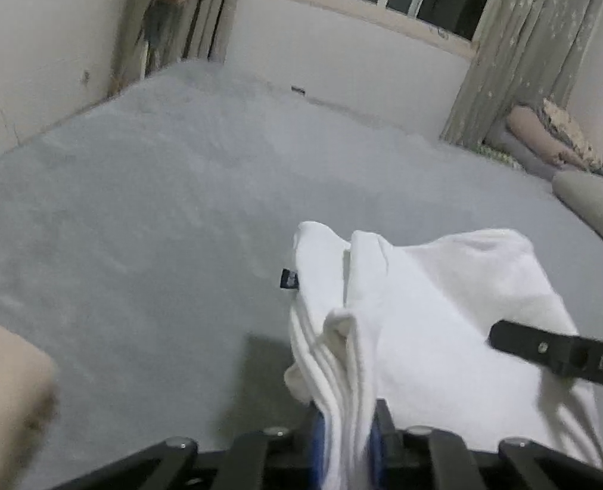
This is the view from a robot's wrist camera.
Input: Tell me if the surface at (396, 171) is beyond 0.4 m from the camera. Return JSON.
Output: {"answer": true}
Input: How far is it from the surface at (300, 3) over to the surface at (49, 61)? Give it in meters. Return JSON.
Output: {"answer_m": 1.48}
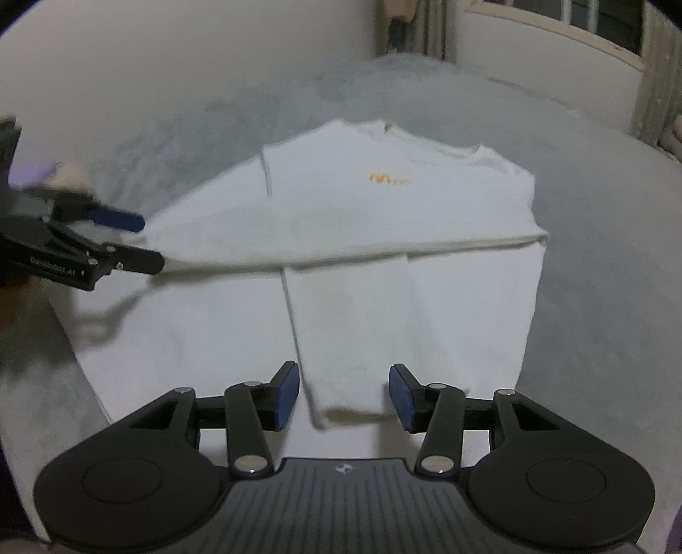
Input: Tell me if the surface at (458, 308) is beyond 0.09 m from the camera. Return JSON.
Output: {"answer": true}
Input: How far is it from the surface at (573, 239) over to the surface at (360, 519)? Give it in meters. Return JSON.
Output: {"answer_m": 0.35}
